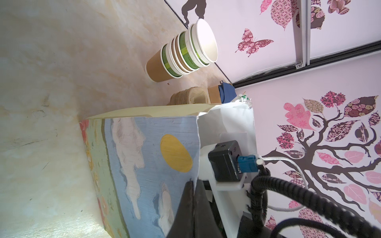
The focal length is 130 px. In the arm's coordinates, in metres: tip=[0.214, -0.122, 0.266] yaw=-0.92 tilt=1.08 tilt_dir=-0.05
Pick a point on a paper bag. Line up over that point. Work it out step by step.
Paper bag: pixel (144, 154)
Spot straight below the gripper: (166, 185)
Error right in the picture ~ -0.012 m
Error up in the picture ~ 0.023 m
Picture right, in the arm's axes = (cos(yaw), sin(yaw)) = (cos(-0.92), sin(-0.92)) = (0.606, -0.796)
Picture up, in the arm's axes = (-sin(yaw), cos(yaw)) = (0.796, 0.606)
Move = error right * picture right + error up * picture up = -0.012 * (0.606, -0.796) + 0.023 * (0.796, 0.606) = (0.011, 0.023) m
Goal = tip + move = (0.214, -0.122) + (0.011, 0.023) = (0.225, -0.099) m
Length of the move = sqrt(0.011**2 + 0.023**2) = 0.025 m
Lined up already (within 0.02 m)? 0.025 >= 0.02, so no
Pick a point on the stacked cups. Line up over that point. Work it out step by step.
Stacked cups: pixel (186, 51)
Spot straight below the gripper: (166, 185)
Error right in the picture ~ 0.099 m
Error up in the picture ~ 0.220 m
Picture right, in the arm's axes = (cos(yaw), sin(yaw)) = (cos(-0.92), sin(-0.92)) = (0.606, -0.796)
Picture up, in the arm's axes = (-sin(yaw), cos(yaw)) = (0.796, 0.606)
Move = error right * picture right + error up * picture up = 0.099 * (0.606, -0.796) + 0.220 * (0.796, 0.606) = (0.235, 0.055) m
Goal = tip + move = (0.214, -0.122) + (0.235, 0.055) = (0.449, -0.067) m
Length of the move = sqrt(0.235**2 + 0.055**2) = 0.241 m
Lined up already (within 0.02 m)? 0.241 >= 0.02, so no
